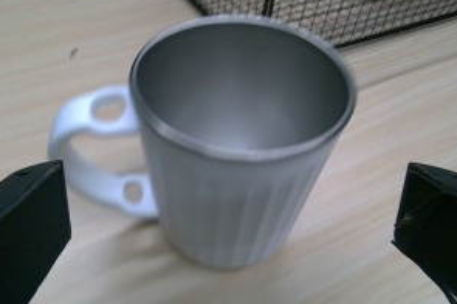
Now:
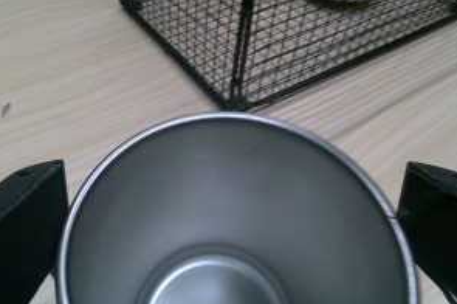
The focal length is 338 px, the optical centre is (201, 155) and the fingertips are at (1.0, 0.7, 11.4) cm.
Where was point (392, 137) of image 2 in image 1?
[396, 97]
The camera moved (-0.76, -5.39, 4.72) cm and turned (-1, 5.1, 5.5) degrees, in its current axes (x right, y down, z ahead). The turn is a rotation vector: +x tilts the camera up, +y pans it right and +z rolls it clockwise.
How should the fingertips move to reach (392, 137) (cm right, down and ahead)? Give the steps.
Same point in image 1: (396, 97)
Lens distortion: small
Without the rotation = (396, 97) rotated by (1, -5.1, -5.5) degrees = (352, 77)
Shift in y = 77 − 137 = -60 px
Pixels from centre = 77 − 155 = -78 px
Depth = (focal length × move down − pixels from centre × move ahead) / shift = (338 × (-5.39) − (-78) × 4.72) / (-60) = (-1821.82 − (-368.16)) / (-60) = -1453.66 / (-60) = 24.2 cm
Right of the camera = (x − centre x) × depth / focal length = (392 − 201) × 24.2 / 338 = 13.7 cm
Down from the camera = (y − centre y) × depth / focal length = (137 − 155) × 24.2 / 338 = -1.3 cm
Offset = (right, down, depth) − fingertips = (13.7, -1.3, 24.2) − (1.0, 0.7, 11.4) = (12.7, -2.0, 12.8) cm
If I closed now, would that point be between the fingertips? no
